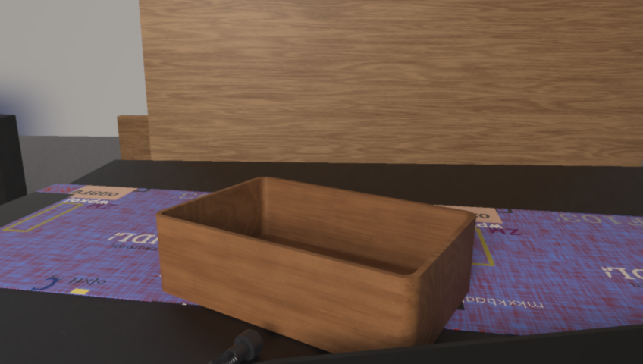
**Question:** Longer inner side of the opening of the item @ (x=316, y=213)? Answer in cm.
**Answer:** 15.5

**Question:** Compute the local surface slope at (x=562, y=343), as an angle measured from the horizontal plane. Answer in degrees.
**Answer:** 90

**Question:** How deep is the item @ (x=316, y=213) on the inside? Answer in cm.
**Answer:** 4.4

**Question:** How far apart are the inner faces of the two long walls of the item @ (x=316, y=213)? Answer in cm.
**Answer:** 10.0

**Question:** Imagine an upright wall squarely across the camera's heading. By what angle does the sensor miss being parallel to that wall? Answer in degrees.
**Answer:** 15

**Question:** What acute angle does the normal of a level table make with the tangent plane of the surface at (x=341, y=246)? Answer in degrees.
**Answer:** 1

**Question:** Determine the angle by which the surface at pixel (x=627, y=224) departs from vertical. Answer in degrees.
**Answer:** 90

